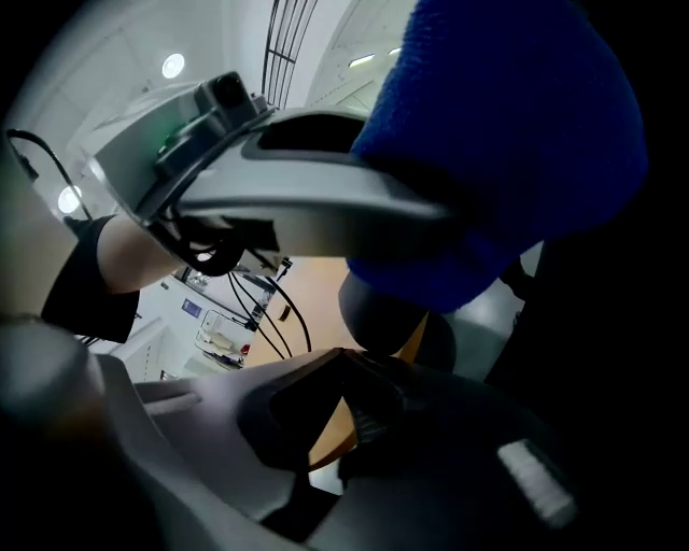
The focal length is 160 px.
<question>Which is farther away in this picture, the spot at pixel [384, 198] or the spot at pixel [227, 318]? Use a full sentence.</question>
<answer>Out of the spot at pixel [384, 198] and the spot at pixel [227, 318], the one further from the camera is the spot at pixel [227, 318].</answer>
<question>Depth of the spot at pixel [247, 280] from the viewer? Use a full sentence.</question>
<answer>The spot at pixel [247, 280] appears at a camera distance of 11.6 feet.</answer>
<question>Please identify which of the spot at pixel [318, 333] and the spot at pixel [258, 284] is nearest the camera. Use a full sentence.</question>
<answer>In the comparison between the spot at pixel [318, 333] and the spot at pixel [258, 284], the closer to the camera is the spot at pixel [318, 333].</answer>
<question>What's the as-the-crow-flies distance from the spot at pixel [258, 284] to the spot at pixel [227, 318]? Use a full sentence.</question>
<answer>The distance separating the spot at pixel [258, 284] and the spot at pixel [227, 318] is roughly 3.6 feet.</answer>
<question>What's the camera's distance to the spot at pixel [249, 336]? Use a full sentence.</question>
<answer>The camera sees the spot at pixel [249, 336] at a depth of 11.1 feet.</answer>
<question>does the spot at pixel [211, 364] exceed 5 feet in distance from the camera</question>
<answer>Yes</answer>
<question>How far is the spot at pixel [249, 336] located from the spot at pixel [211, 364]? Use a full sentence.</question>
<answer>The segment joining the spot at pixel [249, 336] and the spot at pixel [211, 364] has a length of 3.8 feet.</answer>
